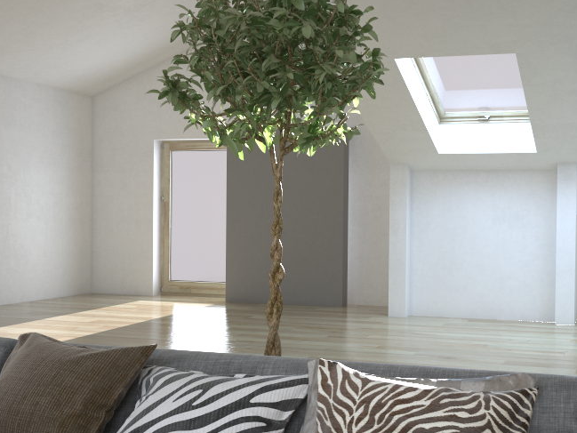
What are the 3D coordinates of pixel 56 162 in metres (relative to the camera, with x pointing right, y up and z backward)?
(-3.02, 0.71, -10.98)

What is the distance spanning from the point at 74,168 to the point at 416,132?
17.5ft

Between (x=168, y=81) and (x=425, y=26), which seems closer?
(x=168, y=81)

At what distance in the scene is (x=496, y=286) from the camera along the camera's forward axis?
27.8 ft

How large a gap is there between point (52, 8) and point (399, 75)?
4.05m

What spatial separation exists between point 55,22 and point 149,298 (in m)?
3.71

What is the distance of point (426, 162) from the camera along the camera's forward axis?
28.3 feet

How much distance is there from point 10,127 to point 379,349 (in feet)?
19.5

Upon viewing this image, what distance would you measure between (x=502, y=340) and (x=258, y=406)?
5.36 metres

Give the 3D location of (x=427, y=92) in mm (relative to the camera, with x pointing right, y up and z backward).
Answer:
(1385, 1239, -7821)

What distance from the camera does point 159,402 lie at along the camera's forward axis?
218 centimetres

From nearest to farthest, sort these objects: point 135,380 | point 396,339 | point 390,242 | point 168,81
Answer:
point 135,380 < point 168,81 < point 396,339 < point 390,242

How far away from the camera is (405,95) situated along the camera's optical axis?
7.34 meters

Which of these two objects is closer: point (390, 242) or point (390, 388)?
point (390, 388)

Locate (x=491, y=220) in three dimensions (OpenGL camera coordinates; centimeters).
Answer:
(223, -4, -851)

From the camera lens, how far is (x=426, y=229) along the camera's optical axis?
347 inches

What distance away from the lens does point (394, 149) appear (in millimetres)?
8455

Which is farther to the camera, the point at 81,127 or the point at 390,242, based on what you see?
the point at 81,127

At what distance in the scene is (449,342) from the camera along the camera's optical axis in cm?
690

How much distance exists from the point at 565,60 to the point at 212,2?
4.31m

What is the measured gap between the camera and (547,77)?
6.60m

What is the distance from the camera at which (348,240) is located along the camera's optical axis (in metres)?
10.1

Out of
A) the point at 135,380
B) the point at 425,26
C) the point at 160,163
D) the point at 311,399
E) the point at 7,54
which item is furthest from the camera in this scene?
the point at 160,163
